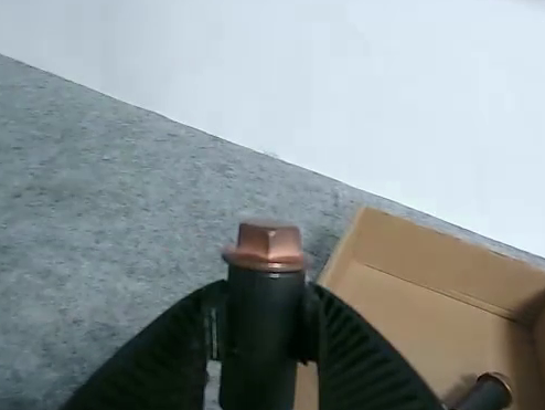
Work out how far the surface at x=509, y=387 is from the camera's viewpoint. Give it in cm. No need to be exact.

28 centimetres

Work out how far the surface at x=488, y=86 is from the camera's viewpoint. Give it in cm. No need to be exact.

41 centimetres

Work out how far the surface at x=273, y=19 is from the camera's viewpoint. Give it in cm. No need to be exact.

46 centimetres

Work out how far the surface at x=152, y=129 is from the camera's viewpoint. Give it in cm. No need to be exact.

52 centimetres

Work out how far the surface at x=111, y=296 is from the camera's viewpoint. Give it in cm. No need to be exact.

30 centimetres

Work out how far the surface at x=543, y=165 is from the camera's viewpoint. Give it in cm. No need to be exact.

42 centimetres

